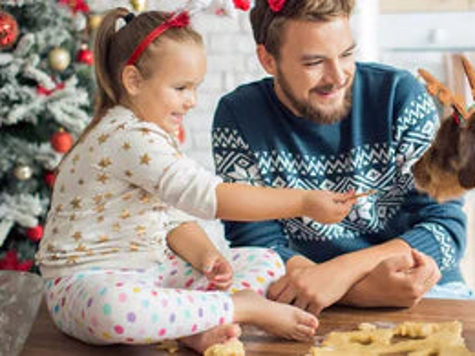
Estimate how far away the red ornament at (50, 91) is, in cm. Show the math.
Edges: (36, 90), (65, 87)
Actual size ≈ 8.8 cm
Apparent size = √((65 − 36)² + (90 − 87)²) = 29 px
Focal length ≈ 960 px
Depth = focal length × actual size / apparent size = 960 × 8.8 / 29 = 291.3 cm
